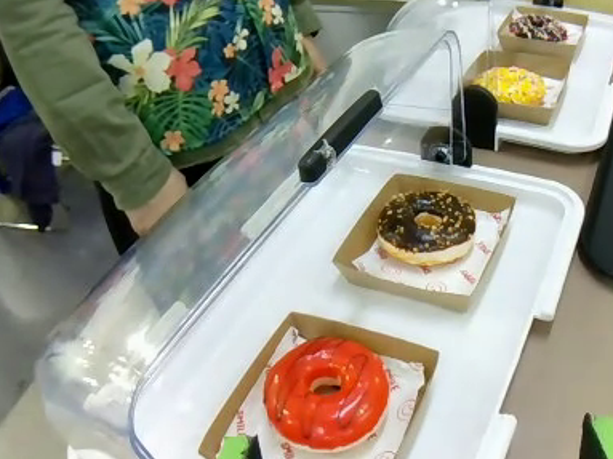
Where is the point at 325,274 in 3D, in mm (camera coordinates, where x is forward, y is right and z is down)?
(546, 18, 42)

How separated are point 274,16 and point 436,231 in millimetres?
424

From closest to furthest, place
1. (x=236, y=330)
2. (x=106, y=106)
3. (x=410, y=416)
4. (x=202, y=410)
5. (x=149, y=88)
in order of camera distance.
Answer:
1. (x=410, y=416)
2. (x=202, y=410)
3. (x=236, y=330)
4. (x=106, y=106)
5. (x=149, y=88)

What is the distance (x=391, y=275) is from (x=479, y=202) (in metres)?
0.129

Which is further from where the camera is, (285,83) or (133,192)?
(285,83)

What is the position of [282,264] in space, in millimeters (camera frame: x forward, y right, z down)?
(566, -24, 34)

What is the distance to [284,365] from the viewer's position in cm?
44.0

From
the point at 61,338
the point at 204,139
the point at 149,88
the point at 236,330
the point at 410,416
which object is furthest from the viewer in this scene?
the point at 204,139

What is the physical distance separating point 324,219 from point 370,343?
0.185 m

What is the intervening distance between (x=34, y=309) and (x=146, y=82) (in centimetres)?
152.5

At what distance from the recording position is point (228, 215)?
0.354 m

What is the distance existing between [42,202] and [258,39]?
1738 millimetres

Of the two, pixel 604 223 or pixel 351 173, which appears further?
pixel 351 173

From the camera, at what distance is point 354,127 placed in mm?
358

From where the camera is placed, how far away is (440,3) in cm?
62.4

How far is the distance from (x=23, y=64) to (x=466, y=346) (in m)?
0.538

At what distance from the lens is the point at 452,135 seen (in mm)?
595

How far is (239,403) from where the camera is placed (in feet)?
1.443

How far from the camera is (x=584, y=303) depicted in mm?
469

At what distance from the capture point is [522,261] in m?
0.514

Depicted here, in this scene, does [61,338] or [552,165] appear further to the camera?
[552,165]

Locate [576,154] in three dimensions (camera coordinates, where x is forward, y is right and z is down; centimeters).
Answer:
(63.1, 31.8, -9.3)

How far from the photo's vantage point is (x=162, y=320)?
293mm
